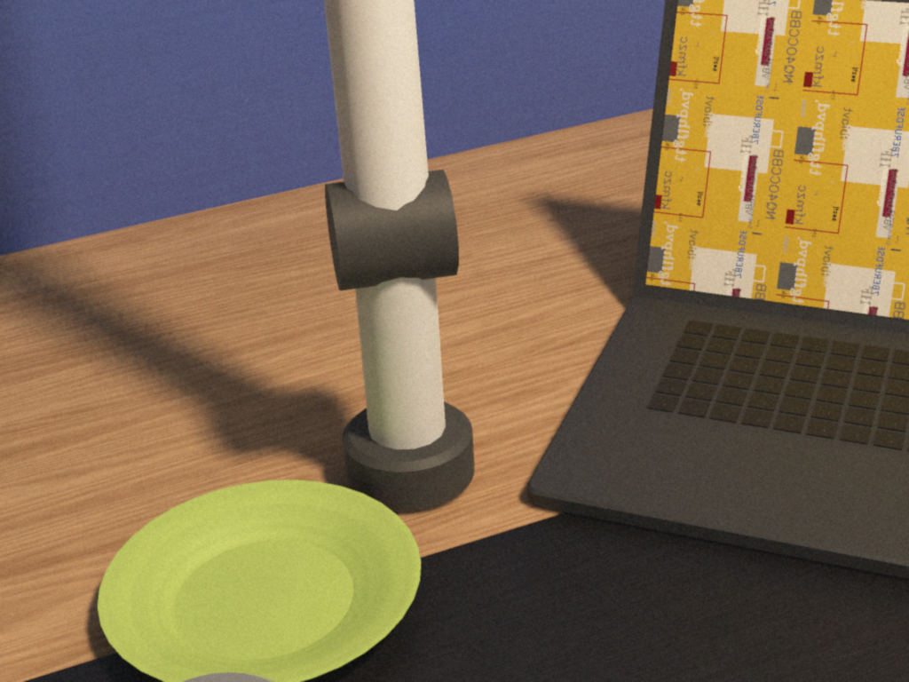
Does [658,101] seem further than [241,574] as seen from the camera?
Yes

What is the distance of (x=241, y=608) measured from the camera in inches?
28.23

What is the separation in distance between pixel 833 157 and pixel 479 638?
0.41 metres

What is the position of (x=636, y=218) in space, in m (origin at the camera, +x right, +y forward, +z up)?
(0.144, 1.100, 0.097)

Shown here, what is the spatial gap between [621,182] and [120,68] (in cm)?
41.5

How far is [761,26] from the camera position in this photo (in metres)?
0.91

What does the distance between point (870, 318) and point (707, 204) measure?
13.1 cm

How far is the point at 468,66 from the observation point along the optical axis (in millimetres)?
1199

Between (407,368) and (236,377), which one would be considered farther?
(236,377)

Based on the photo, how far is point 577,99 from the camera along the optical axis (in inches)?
49.65

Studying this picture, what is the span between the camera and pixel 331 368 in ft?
3.04

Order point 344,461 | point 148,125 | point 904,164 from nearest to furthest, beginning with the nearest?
1. point 344,461
2. point 904,164
3. point 148,125

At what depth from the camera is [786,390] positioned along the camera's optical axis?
33.60 inches

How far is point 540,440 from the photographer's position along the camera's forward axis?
0.84 meters

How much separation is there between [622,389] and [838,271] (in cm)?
17.4

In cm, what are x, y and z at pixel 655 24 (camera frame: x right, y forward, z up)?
(18.2, 126.0, 28.7)

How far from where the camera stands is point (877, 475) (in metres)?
0.77
